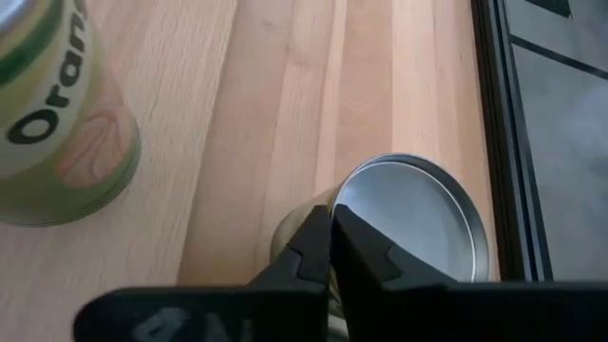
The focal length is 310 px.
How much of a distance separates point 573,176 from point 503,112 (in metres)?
1.781

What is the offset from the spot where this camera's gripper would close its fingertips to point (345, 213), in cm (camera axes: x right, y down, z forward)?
(0.3, -0.5, -1.2)

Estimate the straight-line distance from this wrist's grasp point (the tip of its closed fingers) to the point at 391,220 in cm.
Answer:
3.0

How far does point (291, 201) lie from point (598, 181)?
2.117 meters

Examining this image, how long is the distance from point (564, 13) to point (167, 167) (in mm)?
2909

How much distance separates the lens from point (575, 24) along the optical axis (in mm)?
2105

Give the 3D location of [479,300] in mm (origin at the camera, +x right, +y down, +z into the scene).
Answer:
(19, 14, 34)

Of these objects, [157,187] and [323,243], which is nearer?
[323,243]

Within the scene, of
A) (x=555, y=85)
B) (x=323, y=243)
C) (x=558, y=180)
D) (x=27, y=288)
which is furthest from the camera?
(x=555, y=85)

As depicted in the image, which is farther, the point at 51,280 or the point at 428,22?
the point at 428,22

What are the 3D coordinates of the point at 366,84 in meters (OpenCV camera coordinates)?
(0.052, -0.071, 0.251)

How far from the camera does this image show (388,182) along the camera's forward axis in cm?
12.7

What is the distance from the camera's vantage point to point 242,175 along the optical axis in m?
0.196

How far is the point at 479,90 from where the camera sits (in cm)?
29.2

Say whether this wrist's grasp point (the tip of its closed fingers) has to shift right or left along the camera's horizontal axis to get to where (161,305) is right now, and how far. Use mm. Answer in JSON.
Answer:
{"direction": "left", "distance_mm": 26}

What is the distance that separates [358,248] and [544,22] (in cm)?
267.0

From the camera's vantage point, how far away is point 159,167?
0.595 ft

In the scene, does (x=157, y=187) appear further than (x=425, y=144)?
No

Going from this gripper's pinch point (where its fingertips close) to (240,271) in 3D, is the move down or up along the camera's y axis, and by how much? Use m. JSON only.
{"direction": "down", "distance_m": 0.040}

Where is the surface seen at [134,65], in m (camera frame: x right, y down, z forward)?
(-0.107, -0.067, 0.195)

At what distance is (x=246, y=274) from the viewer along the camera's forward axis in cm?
18.0

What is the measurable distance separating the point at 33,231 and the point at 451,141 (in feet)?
0.950

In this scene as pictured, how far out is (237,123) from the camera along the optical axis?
20.6cm

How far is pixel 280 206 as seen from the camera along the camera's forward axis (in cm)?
19.8

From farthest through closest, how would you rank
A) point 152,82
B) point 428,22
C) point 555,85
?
point 555,85
point 428,22
point 152,82

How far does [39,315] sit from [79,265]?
0.026 metres

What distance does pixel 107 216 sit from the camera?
6.51 inches
